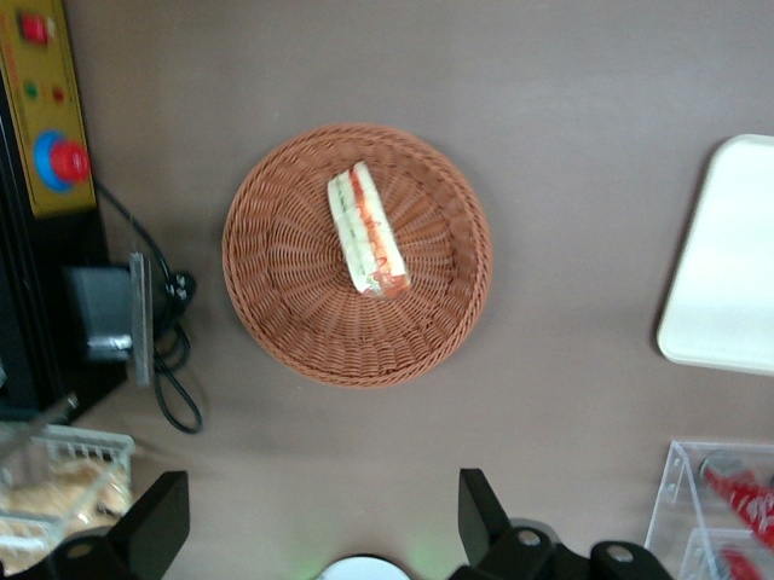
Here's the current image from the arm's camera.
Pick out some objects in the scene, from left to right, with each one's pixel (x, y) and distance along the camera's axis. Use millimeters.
1. white plastic tray: [26, 539]; 548 mm
2. yellow control box: [41, 92]; 449 mm
3. clear plastic bin: [65, 481]; 606 mm
4. packaged bread: [92, 493]; 578 mm
5. round brown wicker basket: [288, 283]; 557 mm
6. wrapped sandwich: [376, 266]; 448 mm
7. clear plastic bin: [693, 532]; 606 mm
8. white plastic tray: [718, 312]; 558 mm

